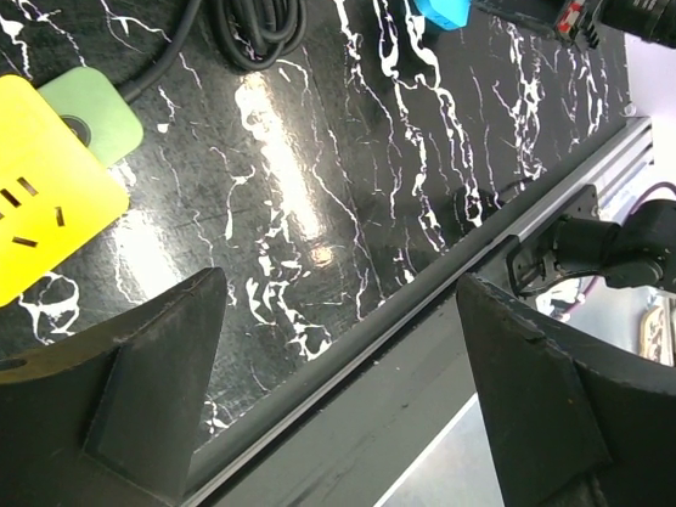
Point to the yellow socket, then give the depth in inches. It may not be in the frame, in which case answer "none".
(x=24, y=203), 6 inches

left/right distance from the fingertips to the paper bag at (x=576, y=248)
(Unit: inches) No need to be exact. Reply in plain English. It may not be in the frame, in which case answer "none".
none

